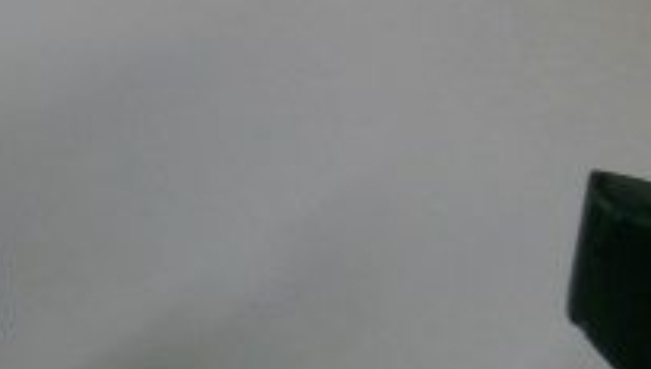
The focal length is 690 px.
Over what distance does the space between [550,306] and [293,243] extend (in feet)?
0.194

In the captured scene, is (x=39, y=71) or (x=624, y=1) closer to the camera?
(x=39, y=71)

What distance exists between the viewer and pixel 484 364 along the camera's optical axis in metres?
0.154

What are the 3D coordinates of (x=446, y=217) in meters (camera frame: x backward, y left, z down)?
(-0.174, -0.028, 0.008)

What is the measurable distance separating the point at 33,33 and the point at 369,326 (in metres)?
0.119

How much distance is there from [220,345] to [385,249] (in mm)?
46

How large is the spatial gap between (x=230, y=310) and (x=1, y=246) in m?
0.053

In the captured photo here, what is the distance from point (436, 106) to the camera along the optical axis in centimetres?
19.5

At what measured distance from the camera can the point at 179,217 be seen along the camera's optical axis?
0.158 metres

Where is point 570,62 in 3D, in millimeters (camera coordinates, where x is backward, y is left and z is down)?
(-216, -70, -36)

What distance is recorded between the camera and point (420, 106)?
0.636 feet

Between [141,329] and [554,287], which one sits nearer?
[141,329]

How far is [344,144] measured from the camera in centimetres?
18.0

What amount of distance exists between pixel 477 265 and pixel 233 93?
0.075m

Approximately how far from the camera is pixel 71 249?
0.147 metres

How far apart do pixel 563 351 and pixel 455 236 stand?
33mm

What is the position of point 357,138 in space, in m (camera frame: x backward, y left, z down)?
(-0.183, -0.008, -0.012)

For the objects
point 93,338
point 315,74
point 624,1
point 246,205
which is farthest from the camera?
point 624,1

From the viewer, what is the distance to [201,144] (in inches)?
6.73

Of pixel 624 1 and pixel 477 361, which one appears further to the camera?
pixel 624 1

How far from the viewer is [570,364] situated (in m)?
0.158

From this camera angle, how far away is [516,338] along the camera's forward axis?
0.522 ft

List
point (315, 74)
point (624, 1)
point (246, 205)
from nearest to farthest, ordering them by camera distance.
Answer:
point (246, 205)
point (315, 74)
point (624, 1)
